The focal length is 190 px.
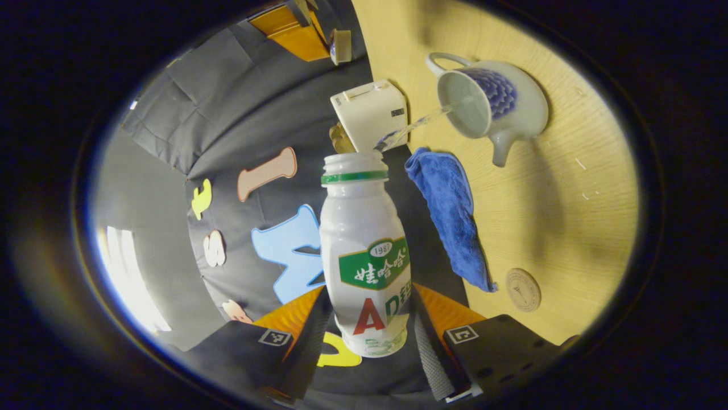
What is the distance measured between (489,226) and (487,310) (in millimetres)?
361

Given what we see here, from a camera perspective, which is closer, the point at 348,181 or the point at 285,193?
the point at 348,181

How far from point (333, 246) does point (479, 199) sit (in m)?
0.297

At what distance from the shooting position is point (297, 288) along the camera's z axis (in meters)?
0.624

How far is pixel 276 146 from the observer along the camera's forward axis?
2.176ft

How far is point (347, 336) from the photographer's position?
101 millimetres

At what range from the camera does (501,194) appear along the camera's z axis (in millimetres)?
209

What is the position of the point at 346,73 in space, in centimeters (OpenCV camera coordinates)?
(-7.9, -68.4, 59.4)

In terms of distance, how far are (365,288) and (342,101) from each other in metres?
0.399

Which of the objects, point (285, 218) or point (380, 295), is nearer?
point (380, 295)

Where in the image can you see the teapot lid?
[341, 45]

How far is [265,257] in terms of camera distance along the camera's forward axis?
2.167 ft

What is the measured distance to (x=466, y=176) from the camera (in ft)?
0.947

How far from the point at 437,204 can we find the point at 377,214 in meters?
0.390

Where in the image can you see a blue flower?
(503,108)

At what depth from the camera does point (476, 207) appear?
0.301 m

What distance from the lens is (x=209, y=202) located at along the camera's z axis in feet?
2.584

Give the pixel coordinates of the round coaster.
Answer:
(523, 289)

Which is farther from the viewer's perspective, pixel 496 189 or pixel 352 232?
pixel 496 189

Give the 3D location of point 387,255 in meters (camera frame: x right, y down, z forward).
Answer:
(0.012, 0.027, 0.090)

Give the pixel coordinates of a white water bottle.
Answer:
(364, 245)
